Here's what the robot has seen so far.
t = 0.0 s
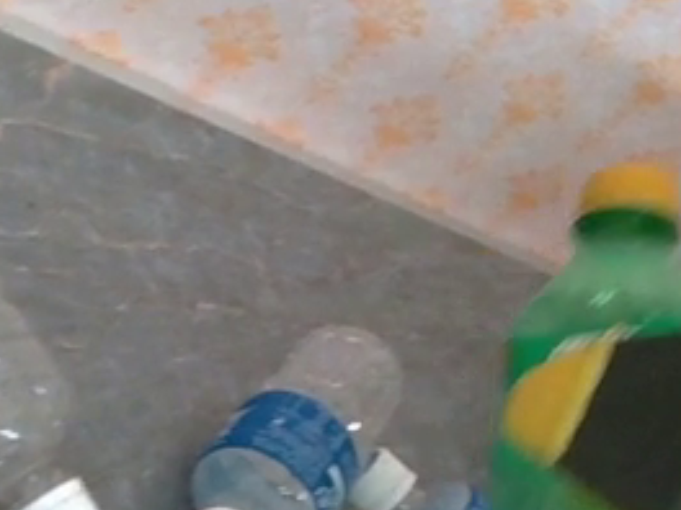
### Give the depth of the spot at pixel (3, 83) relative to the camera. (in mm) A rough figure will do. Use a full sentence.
The spot at pixel (3, 83) has a depth from the camera of 532 mm.

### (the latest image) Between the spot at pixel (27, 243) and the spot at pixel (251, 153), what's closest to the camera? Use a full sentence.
Comparing the spot at pixel (27, 243) and the spot at pixel (251, 153), the smaller distance from the camera belongs to the spot at pixel (27, 243).

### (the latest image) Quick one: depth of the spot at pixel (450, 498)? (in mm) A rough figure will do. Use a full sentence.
Seen from the camera, the spot at pixel (450, 498) lies at a depth of 480 mm.

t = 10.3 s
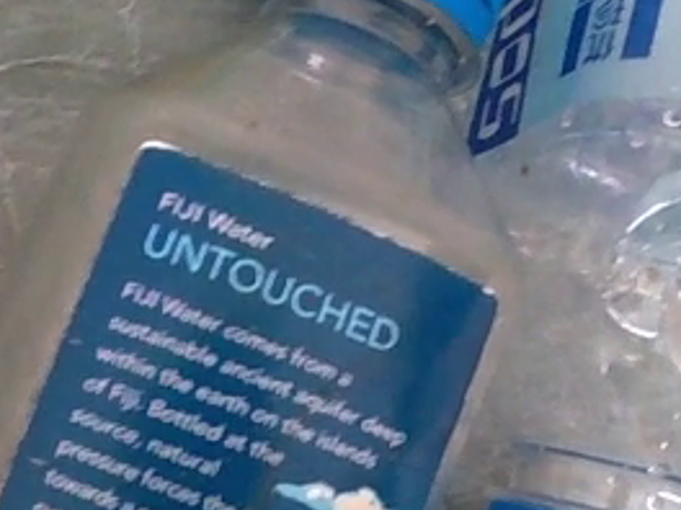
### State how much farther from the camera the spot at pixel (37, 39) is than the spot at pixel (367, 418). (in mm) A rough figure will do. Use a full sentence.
Depth-wise, the spot at pixel (37, 39) exceeds the spot at pixel (367, 418) by 50 mm.

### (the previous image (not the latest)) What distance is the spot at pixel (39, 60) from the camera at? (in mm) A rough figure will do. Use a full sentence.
The camera is separated from the spot at pixel (39, 60) by 563 mm.

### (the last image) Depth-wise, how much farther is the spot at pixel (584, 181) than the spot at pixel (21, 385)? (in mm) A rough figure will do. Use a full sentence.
Relative to the camera, the spot at pixel (584, 181) is deeper than the spot at pixel (21, 385) by 26 mm.

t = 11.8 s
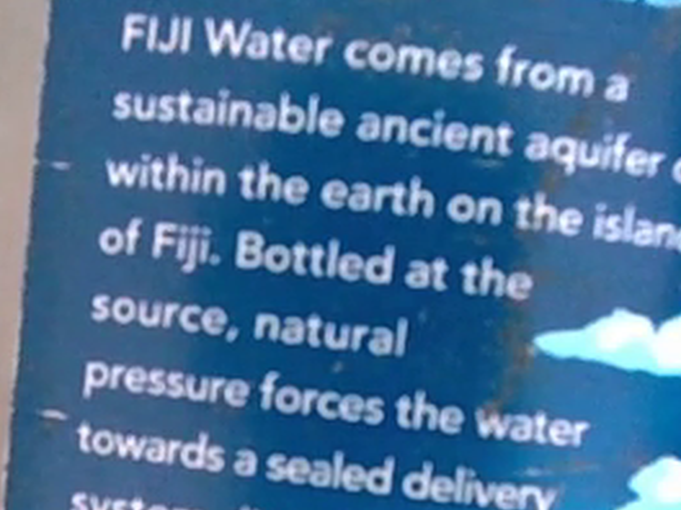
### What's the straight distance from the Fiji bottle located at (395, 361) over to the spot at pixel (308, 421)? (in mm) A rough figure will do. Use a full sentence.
A straight line from the Fiji bottle located at (395, 361) to the spot at pixel (308, 421) would be 5 mm long.

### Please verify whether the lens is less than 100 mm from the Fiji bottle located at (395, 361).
Yes.

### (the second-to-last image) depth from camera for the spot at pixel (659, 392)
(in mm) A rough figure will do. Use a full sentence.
The z-distance from the camera to the spot at pixel (659, 392) is 123 mm.

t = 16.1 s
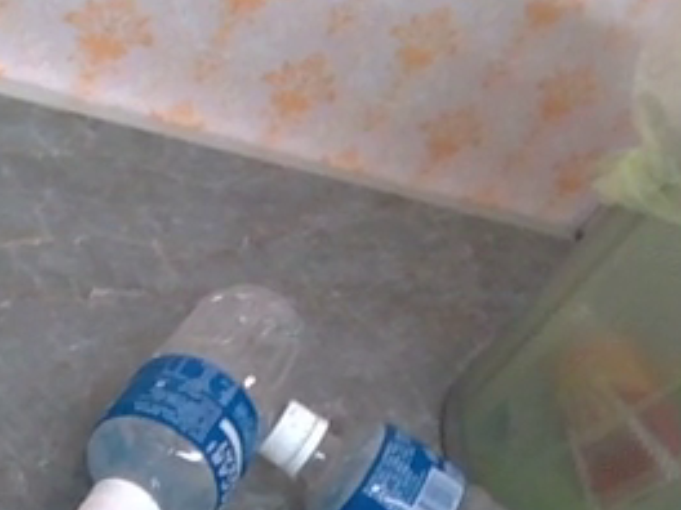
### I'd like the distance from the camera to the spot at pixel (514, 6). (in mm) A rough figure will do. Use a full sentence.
Measured from the camera, the spot at pixel (514, 6) is 733 mm away.

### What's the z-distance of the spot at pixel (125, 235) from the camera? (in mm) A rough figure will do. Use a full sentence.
The spot at pixel (125, 235) appears at a camera distance of 560 mm.

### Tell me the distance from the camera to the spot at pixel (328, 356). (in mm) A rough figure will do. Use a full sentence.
The distance from the camera to the spot at pixel (328, 356) is 584 mm.

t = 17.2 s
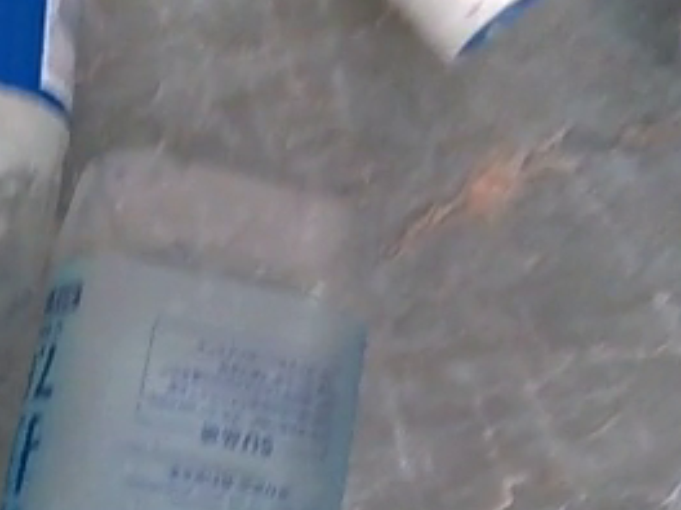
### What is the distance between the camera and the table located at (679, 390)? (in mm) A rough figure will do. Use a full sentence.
The image puts the table located at (679, 390) at a depth of 251 mm.

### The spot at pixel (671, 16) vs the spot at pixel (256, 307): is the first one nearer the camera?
No.

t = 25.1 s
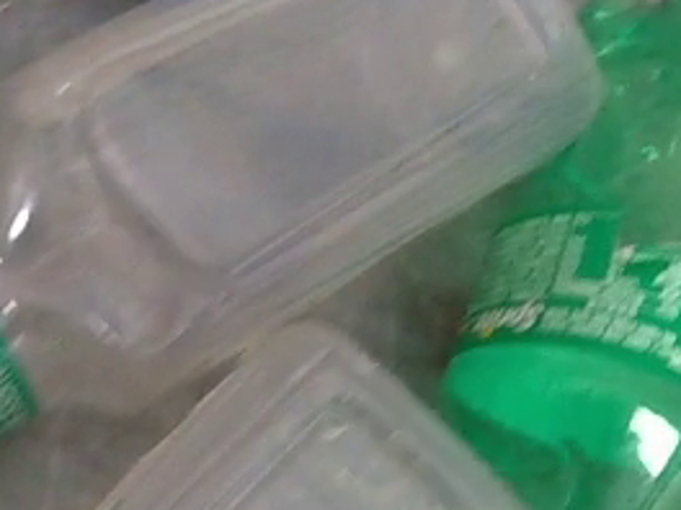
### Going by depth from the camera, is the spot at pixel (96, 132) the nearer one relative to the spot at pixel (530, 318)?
Yes.

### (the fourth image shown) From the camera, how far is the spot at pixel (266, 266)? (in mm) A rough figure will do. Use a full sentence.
The range from the camera to the spot at pixel (266, 266) is 613 mm.

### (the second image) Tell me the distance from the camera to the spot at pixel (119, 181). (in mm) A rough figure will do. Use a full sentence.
In camera coordinates, the spot at pixel (119, 181) has a depth of 98 mm.

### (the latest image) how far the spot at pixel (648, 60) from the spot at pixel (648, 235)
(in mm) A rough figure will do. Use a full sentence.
The direct distance between the spot at pixel (648, 60) and the spot at pixel (648, 235) works out to 43 mm.

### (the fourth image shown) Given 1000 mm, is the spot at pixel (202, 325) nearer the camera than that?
Yes.

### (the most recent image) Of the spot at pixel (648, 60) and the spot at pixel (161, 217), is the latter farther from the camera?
No.

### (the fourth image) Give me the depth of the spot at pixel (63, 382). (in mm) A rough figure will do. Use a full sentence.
In camera coordinates, the spot at pixel (63, 382) has a depth of 460 mm.

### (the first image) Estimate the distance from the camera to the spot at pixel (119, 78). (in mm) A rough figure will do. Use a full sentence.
From the lens, the spot at pixel (119, 78) is about 619 mm away.

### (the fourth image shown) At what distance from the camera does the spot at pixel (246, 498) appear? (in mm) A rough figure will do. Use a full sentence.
The spot at pixel (246, 498) lies at roughly 471 mm from the camera.

